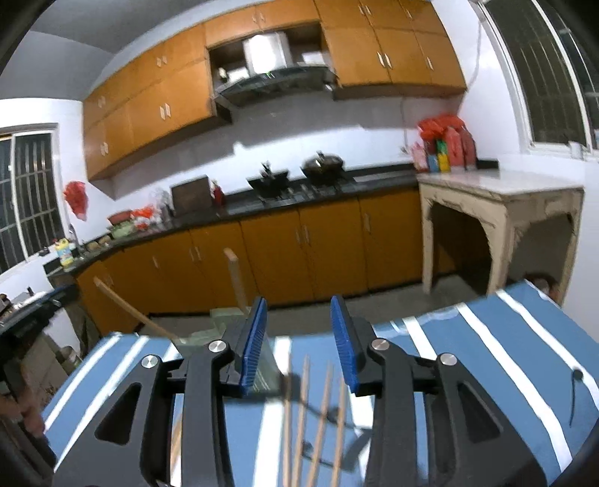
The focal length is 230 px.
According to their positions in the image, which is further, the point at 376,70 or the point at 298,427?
the point at 376,70

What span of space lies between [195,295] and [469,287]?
2.076 meters

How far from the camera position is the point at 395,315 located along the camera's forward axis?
1303 millimetres

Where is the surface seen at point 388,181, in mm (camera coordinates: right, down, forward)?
(601, -414, 1446)

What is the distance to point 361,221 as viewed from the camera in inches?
55.32

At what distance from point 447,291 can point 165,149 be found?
8.867 ft

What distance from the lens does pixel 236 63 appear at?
1.563 m

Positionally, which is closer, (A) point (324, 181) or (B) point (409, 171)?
(A) point (324, 181)

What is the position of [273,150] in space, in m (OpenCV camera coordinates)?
(-0.220, -0.781, 1.825)

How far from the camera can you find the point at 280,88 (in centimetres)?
146.3

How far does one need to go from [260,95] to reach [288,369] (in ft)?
6.009

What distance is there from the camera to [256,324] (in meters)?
0.095

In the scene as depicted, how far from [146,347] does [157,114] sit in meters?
1.779

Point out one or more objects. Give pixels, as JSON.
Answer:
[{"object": "green holder", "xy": [221, 322]}, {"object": "thin black cable", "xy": [573, 393]}]

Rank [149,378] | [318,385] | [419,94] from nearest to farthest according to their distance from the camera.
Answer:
[149,378] < [318,385] < [419,94]

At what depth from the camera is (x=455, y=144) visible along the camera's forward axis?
4.421 feet

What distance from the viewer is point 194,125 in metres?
1.503

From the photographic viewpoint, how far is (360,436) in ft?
0.719
